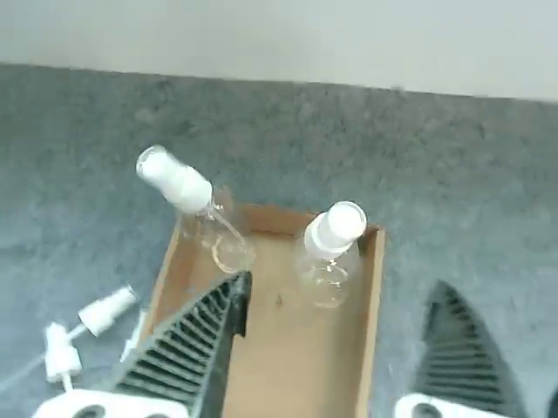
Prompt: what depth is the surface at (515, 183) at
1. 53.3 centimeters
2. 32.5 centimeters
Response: 2. 32.5 centimeters

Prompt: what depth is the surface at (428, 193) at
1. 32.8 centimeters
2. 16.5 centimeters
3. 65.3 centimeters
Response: 1. 32.8 centimeters

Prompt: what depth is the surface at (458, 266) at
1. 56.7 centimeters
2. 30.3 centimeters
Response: 2. 30.3 centimeters

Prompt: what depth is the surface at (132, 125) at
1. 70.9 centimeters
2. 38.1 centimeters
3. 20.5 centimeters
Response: 2. 38.1 centimeters

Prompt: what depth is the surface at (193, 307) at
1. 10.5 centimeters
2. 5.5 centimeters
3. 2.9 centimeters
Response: 1. 10.5 centimeters

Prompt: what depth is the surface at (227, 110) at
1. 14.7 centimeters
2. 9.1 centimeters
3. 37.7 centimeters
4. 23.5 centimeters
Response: 3. 37.7 centimeters

